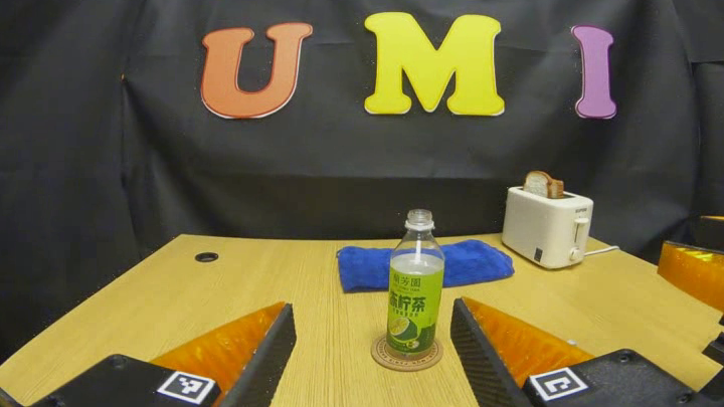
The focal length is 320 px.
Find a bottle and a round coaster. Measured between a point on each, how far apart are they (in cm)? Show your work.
Bottle: pixel (416, 261), depth ≈ 30.3 cm
Round coaster: pixel (390, 362), depth ≈ 31.7 cm
Difference across the image ≈ 15.3 cm
Depth difference = 31.7 - 30.3 = 1.4 cm
Distance = √(difference across the image² + depth difference²) = √(15.3² + 1.4²) = 15.4 cm
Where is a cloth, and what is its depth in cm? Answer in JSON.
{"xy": [479, 263], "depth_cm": 55.4}
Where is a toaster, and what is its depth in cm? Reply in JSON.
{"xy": [546, 221], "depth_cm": 55.6}
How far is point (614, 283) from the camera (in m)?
0.451
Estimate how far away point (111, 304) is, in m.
0.343
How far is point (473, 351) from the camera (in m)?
0.109
